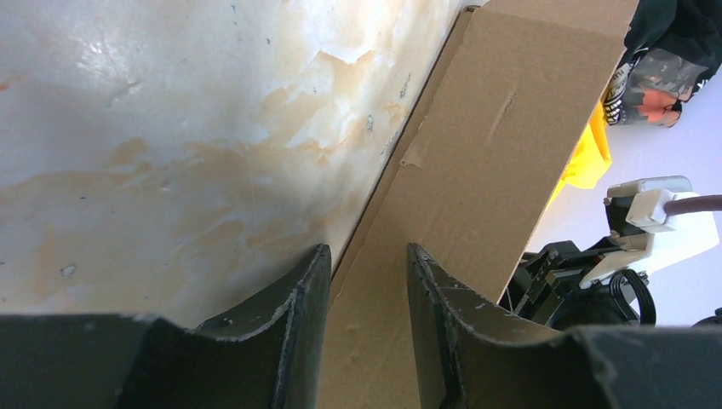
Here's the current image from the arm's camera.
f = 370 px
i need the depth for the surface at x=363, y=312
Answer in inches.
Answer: approx. 6.1 inches
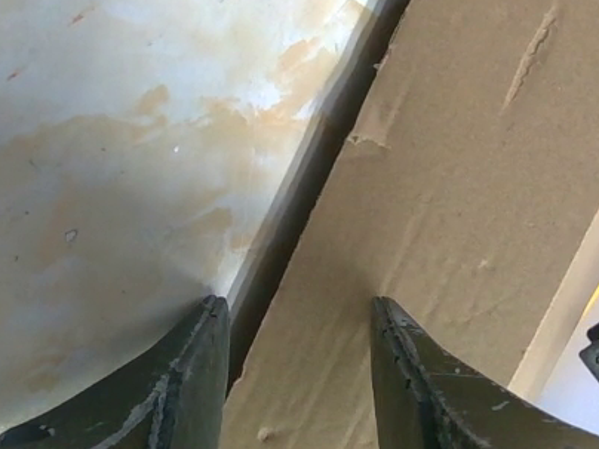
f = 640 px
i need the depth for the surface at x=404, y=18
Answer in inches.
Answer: approx. 5.9 inches
